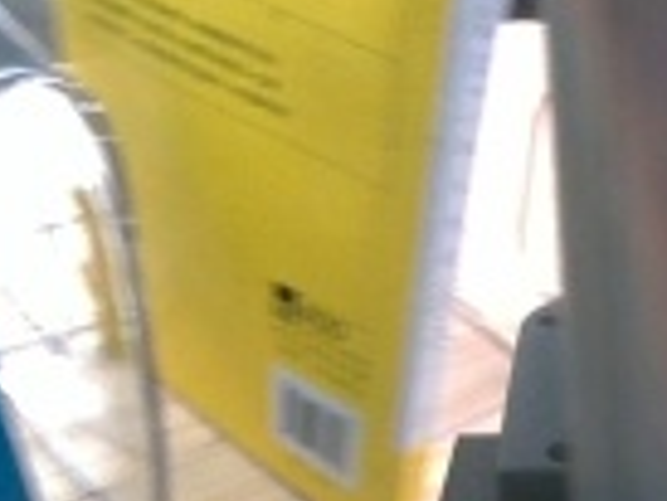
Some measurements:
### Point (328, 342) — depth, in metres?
0.307 m

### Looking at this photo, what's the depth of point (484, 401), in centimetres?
38.9 cm

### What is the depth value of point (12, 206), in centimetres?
47.2 cm

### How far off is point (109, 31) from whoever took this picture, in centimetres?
32.9 cm

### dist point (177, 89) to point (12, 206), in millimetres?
179 mm

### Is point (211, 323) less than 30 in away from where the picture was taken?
yes

